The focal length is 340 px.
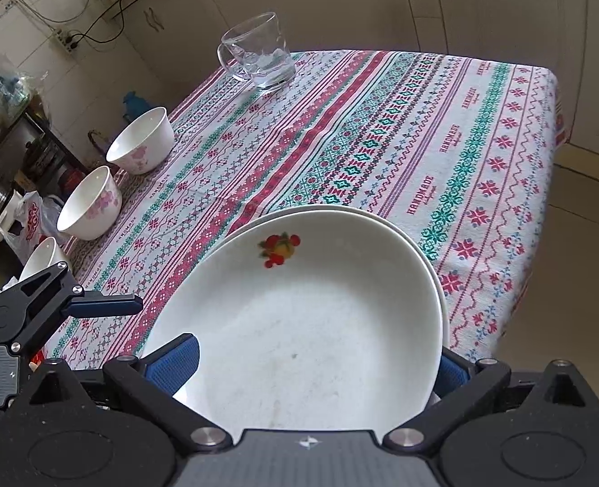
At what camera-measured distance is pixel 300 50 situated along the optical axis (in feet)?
3.470

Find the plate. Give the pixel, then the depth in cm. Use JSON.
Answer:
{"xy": [302, 326], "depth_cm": 16.5}

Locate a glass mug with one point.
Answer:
[259, 53]

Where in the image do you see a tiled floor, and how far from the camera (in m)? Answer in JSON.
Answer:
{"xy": [591, 245], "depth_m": 0.630}

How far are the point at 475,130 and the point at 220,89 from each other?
41.7cm

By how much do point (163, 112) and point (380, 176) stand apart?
0.340m

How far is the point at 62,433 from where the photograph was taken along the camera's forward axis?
0.046 m

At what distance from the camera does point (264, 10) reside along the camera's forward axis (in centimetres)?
96.4

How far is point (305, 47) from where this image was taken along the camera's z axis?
1.036m

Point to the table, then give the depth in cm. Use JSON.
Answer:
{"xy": [478, 132], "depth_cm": 25.6}

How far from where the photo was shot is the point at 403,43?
82.0 centimetres

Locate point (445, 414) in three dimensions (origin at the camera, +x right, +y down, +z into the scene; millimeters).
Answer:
(31, 36, 60)

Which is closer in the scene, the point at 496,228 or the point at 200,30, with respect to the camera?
the point at 496,228

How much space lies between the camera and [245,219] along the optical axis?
0.992 feet

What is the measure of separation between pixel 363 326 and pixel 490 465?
0.104 metres

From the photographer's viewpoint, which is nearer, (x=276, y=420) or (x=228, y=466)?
(x=228, y=466)

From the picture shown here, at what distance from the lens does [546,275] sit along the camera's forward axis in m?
0.655

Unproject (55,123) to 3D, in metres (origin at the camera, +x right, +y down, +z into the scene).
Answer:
(-1.294, -0.654, 1.356)

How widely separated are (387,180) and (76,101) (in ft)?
6.088

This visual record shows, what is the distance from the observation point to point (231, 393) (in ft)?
0.507

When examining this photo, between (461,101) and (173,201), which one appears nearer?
(461,101)
